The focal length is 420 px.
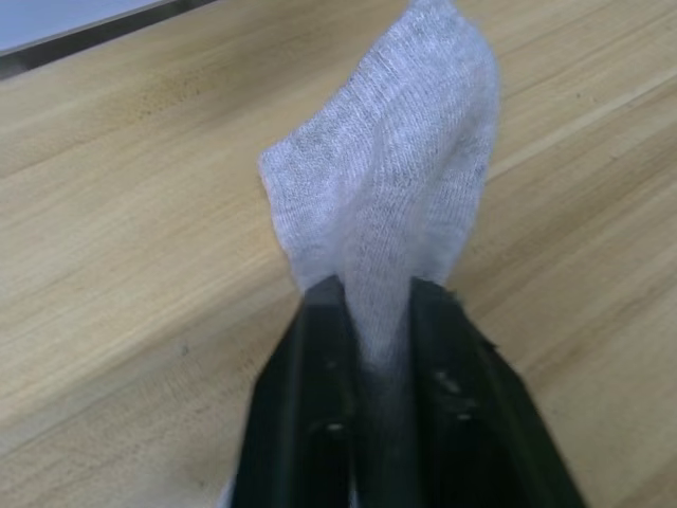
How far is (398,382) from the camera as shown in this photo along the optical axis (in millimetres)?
72

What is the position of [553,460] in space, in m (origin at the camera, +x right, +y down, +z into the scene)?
(0.031, 0.030, 0.058)

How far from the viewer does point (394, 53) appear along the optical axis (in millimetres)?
93

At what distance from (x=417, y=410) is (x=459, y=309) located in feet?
0.059

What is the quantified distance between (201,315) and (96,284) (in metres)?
0.031

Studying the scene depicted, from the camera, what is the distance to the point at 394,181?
0.259ft

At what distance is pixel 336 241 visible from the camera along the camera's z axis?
10.1 centimetres

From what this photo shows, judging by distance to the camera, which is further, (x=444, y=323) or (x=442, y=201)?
(x=442, y=201)

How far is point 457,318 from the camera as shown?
69mm

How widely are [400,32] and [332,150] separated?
32 mm

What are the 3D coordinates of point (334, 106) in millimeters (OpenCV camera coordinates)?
(0, -37, 108)

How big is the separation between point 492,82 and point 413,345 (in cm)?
6.5

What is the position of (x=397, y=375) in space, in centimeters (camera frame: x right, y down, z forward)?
(1.1, 2.2, 7.2)

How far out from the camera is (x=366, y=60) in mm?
99

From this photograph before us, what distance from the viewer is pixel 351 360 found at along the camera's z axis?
65mm

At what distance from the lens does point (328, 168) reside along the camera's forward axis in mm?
109

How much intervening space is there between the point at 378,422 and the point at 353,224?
0.036m

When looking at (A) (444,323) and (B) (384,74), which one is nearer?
(A) (444,323)

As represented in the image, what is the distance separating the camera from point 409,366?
70 millimetres

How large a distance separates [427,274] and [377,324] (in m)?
0.026
